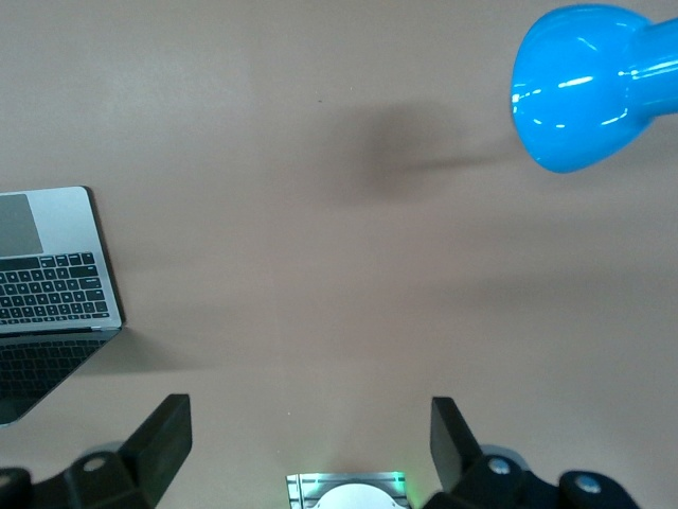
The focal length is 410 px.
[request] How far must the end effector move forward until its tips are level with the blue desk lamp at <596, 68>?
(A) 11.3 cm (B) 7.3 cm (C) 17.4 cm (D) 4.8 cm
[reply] (A)
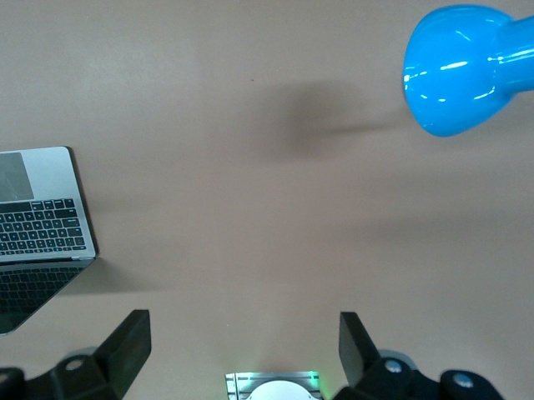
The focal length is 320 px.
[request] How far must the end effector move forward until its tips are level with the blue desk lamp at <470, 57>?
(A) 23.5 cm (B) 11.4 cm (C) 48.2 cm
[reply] (B)
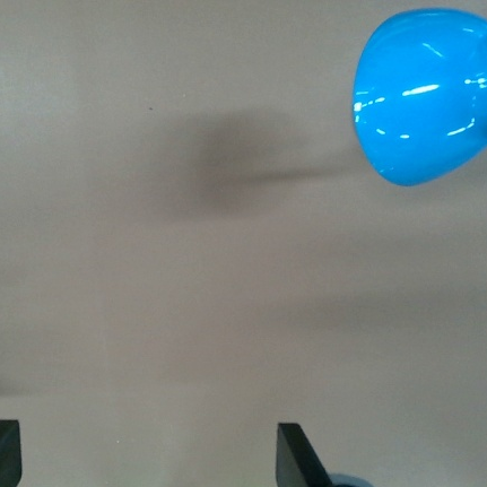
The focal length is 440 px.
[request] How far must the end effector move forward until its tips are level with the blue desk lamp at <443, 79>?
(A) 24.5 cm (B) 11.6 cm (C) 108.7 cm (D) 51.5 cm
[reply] (B)
